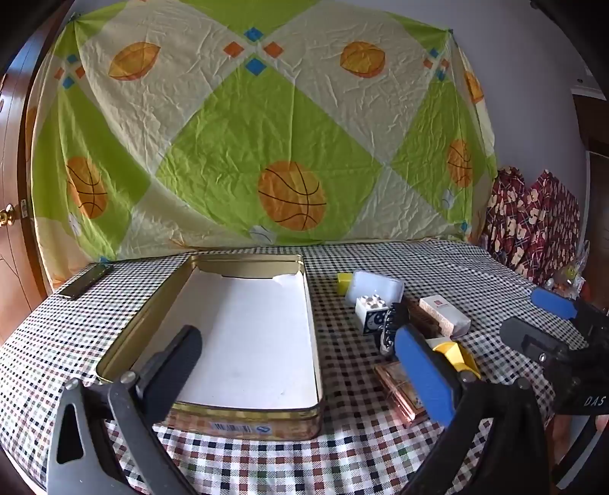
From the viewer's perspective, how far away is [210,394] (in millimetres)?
175

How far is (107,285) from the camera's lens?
1.166ft

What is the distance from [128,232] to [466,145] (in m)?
0.994

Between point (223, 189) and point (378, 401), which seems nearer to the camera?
point (378, 401)

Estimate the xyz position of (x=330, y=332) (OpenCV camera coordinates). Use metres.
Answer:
(0.041, 0.090, 0.278)

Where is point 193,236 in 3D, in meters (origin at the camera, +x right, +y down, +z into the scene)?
(-0.245, -0.055, 0.507)

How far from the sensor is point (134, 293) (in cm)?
34.3

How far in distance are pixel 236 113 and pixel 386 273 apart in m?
0.451

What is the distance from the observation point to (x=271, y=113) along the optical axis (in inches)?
16.54

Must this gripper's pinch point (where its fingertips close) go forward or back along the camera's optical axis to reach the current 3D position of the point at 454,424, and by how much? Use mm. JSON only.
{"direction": "back", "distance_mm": 87}

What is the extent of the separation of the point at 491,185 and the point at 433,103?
1.446 ft

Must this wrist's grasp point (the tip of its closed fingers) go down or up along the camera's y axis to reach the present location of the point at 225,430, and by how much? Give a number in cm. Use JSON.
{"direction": "down", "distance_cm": 9.3}

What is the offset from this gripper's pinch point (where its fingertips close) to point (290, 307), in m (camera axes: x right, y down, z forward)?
(-0.010, 0.031, 0.189)

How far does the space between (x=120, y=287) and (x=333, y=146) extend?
540mm

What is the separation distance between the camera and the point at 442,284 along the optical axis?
391mm

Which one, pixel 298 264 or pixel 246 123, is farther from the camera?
pixel 246 123

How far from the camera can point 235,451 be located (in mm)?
130

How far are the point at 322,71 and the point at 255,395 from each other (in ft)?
1.978

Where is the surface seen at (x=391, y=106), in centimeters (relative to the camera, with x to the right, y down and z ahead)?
(24.0, -39.3, 46.5)

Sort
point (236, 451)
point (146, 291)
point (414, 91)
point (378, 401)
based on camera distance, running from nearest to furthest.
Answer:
point (236, 451) < point (378, 401) < point (146, 291) < point (414, 91)

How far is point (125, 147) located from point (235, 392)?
538 mm

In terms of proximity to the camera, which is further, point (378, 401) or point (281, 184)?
point (281, 184)

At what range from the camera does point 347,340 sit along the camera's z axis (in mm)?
263

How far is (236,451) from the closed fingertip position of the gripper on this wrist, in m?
0.122

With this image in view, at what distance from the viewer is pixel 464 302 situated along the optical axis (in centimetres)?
32.8

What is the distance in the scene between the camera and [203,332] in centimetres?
25.9

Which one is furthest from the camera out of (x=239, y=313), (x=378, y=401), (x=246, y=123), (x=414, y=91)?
(x=414, y=91)
